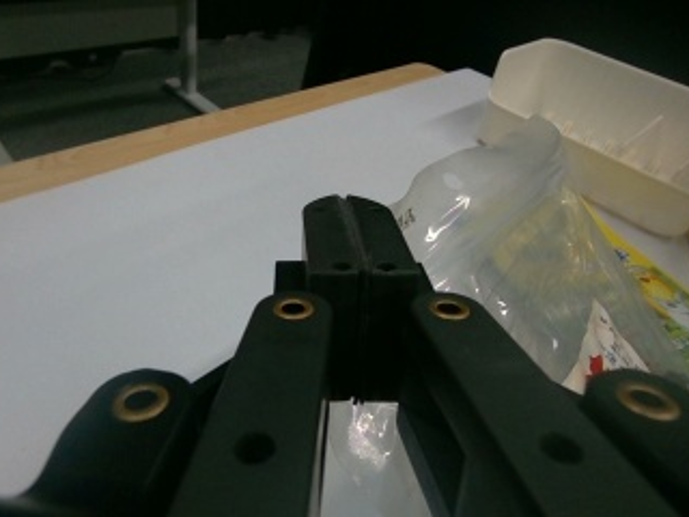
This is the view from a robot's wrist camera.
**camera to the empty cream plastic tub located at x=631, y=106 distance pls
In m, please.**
0.516 metres

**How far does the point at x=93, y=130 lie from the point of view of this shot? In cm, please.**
158.3 centimetres

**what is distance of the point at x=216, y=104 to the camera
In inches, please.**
74.6 inches

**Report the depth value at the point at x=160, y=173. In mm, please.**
364 millimetres

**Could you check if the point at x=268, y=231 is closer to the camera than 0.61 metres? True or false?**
true

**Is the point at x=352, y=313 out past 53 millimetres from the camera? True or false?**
true

